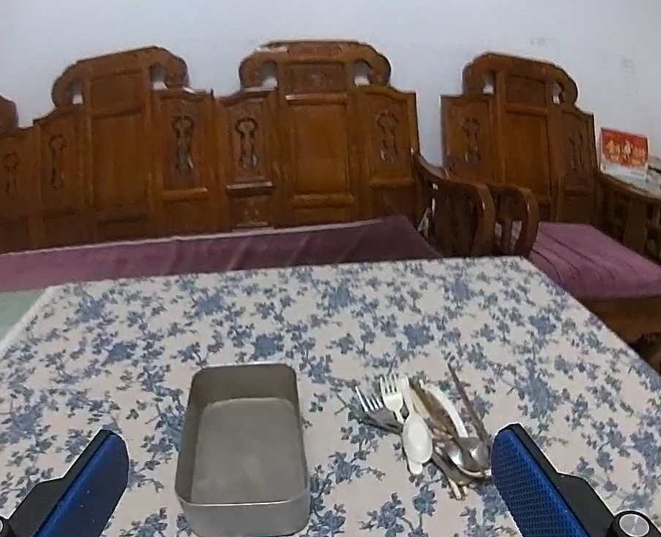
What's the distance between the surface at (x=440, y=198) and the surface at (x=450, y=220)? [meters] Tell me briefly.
0.11 metres or so.
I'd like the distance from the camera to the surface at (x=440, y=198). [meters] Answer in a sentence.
I'd say 1.32 metres.
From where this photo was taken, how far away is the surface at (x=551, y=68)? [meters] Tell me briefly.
About 1.52 metres.
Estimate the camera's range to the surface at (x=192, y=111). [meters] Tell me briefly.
Approximately 1.43 metres.
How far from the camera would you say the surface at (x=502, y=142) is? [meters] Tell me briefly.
Looks like 1.57 metres.
